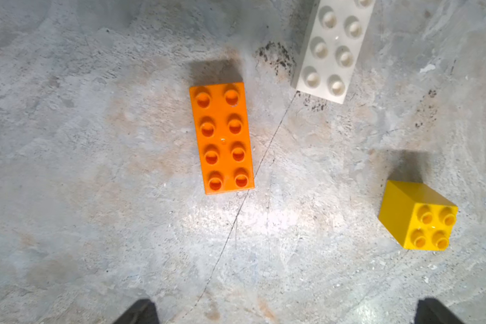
To reach the yellow brick at (416, 214), which vertical direction in the picture must the orange brick at (218, 101) travel?
down
Taking the orange brick at (218, 101) as the fixed target, in which direction, right or left, must the yellow brick at (416, 214) travel within the frame?
left
Is the orange brick at (218, 101) more than 14 mm wide from edge to edge? Answer yes or no.
yes
